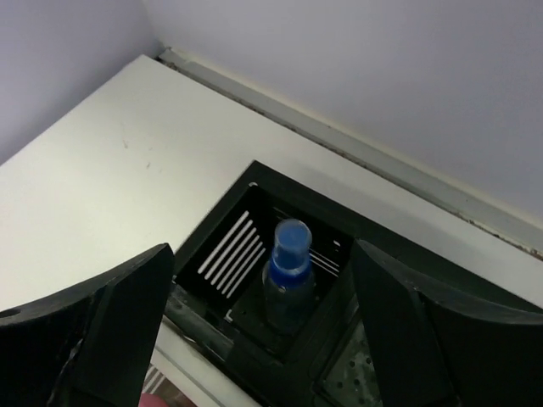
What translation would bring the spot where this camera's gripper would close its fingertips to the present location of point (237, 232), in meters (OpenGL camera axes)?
(-0.018, 0.001, -0.077)

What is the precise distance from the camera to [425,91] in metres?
0.296

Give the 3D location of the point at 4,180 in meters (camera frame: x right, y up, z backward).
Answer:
(-0.350, 0.034, -0.431)

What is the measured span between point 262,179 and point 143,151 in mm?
264

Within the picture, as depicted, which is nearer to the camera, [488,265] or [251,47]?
[488,265]

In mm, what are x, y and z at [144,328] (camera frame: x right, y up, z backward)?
(-45, -43, -116)

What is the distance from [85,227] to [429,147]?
0.382 meters

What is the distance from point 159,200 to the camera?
378mm

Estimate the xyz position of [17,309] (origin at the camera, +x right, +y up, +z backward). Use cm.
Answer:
(-6.1, -2.5, -7.9)

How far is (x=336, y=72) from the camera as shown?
35.3 centimetres

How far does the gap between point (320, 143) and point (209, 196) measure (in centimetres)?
14.2

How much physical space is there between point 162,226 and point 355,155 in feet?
0.751

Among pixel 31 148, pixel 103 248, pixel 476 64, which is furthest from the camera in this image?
pixel 31 148

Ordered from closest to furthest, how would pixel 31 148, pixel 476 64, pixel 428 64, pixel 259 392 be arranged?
pixel 259 392 < pixel 476 64 < pixel 428 64 < pixel 31 148

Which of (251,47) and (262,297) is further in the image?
(251,47)

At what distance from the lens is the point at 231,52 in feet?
1.510

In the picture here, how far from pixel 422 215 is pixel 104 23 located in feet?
1.597

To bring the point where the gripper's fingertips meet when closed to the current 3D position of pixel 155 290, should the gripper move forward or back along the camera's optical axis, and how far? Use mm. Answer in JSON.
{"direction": "back", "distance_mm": 22}

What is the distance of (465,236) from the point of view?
0.309 m

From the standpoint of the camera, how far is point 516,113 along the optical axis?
0.832 ft

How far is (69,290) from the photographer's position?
0.092 meters

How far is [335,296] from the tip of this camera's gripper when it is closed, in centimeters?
5.1

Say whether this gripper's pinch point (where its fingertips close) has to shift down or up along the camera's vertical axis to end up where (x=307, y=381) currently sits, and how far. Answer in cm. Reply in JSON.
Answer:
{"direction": "down", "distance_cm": 6.2}

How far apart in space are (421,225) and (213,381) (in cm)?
24.4

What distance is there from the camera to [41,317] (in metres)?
0.069

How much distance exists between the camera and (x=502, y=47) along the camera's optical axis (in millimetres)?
227

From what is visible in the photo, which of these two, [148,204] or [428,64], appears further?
[148,204]
